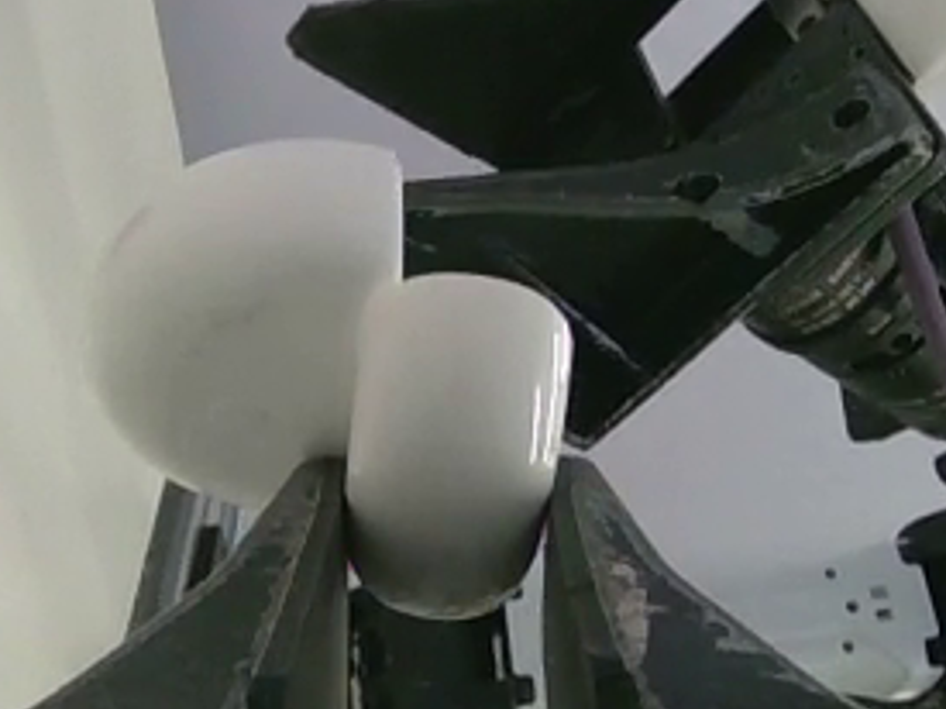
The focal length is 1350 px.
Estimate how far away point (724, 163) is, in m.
0.267
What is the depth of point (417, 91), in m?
0.351
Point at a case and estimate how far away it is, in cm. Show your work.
Location: (462, 418)
Opposite edges: (436, 619), (474, 277)
Span in the image = √((474 - 436)² + (619 - 277)²) = 344 px
Real span ≈ 3.5 cm
Depth = focal length × real span / span in the image = 1350 × 3.5 / 344 = 13.7 cm
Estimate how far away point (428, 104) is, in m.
0.354
